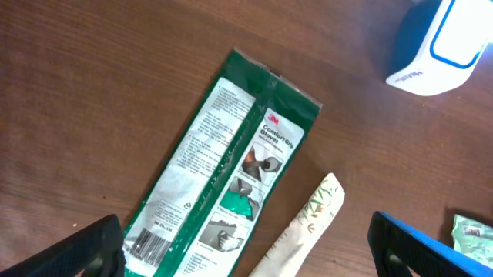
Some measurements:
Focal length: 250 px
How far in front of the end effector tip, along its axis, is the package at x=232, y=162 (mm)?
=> Roughly 189 mm ahead of the tips.
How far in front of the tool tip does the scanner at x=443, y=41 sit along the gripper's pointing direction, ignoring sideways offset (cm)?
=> About 25.8 cm, forward only.
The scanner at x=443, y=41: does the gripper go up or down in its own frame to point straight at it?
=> Go up.
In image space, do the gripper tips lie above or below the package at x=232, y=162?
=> In the image, the gripper tips are below the package at x=232, y=162.
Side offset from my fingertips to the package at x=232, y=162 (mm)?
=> About 18 mm to the left, I think.
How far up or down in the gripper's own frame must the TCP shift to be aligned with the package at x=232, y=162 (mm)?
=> Move the gripper 87 mm down.
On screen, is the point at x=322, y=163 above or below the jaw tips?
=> The point at x=322, y=163 appears above the jaw tips in the camera image.
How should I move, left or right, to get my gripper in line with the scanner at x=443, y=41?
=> That's right.
